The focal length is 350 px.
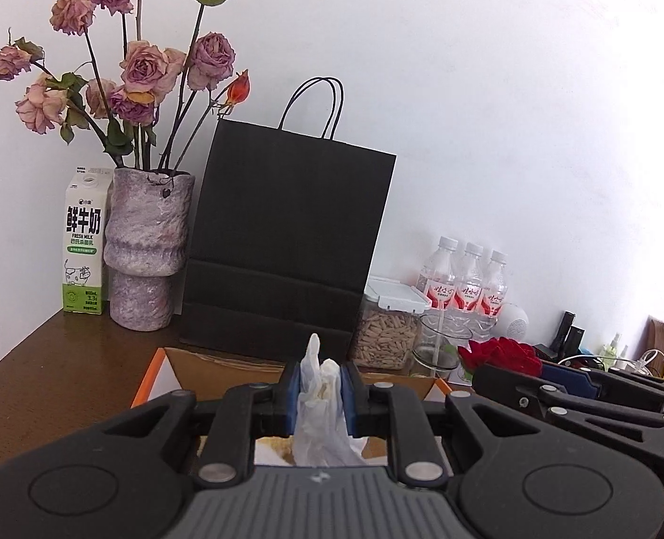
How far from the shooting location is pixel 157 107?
356mm

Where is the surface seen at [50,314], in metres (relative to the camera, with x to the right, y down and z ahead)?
(-0.569, 0.085, 0.545)

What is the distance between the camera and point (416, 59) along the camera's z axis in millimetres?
540

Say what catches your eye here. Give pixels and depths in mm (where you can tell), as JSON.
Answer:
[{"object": "rose", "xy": [502, 352]}, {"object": "milk carton", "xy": [83, 245], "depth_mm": 447}, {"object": "crumpled white tissue", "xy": [320, 420], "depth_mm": 123}, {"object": "open cardboard box", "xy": [173, 368], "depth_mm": 340}, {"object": "black paper bag", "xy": [287, 250], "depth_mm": 484}]

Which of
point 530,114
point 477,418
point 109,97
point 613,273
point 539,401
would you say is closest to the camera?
point 477,418

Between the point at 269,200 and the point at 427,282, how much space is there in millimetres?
304

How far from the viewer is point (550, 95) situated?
59.0 centimetres

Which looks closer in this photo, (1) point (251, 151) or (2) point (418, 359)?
(1) point (251, 151)

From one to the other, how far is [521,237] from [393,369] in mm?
386

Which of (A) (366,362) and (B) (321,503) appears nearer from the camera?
(B) (321,503)

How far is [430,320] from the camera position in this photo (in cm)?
53.9

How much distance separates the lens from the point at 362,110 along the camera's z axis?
1.814 ft

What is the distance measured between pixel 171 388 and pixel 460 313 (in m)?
0.500

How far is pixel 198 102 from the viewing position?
0.502 meters

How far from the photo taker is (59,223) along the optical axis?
51.1 centimetres

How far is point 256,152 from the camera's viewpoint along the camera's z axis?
45.3 centimetres

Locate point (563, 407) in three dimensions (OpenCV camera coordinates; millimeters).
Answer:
(98, 57, 116)

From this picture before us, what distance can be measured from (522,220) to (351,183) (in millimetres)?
409
